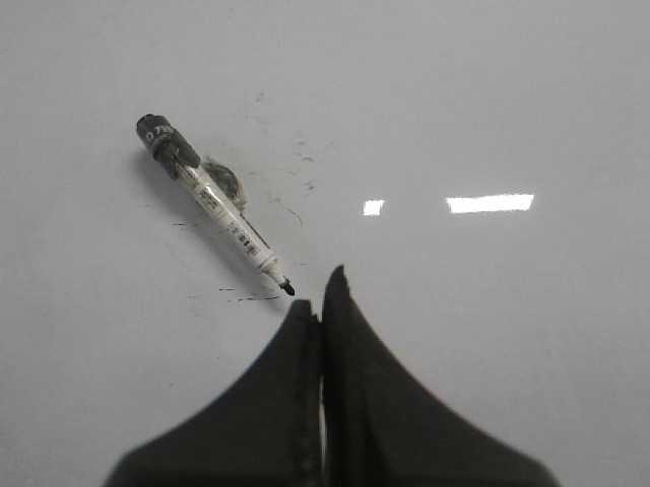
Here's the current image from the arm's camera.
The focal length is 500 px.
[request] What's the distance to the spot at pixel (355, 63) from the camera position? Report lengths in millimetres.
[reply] 323
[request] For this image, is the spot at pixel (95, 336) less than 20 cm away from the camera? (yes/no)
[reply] no
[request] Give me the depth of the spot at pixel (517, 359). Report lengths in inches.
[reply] 12.3
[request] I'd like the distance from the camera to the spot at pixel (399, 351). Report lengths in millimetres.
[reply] 313
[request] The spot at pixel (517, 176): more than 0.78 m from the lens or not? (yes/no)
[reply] no
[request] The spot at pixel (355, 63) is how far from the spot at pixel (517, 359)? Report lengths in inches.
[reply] 8.4
